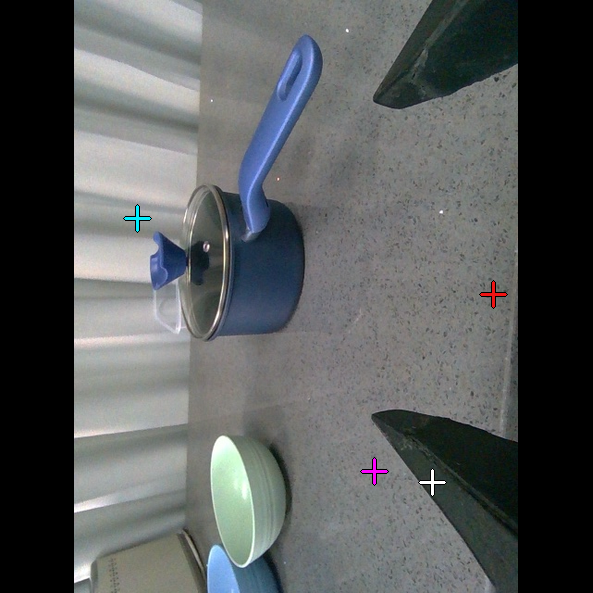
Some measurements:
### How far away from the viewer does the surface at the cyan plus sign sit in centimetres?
73.8 centimetres

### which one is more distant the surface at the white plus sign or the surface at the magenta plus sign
the surface at the magenta plus sign

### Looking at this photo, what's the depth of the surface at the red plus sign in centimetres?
21.4 centimetres

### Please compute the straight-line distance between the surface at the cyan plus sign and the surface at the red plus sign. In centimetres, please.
70.2 centimetres

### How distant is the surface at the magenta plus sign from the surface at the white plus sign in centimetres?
25.1 centimetres

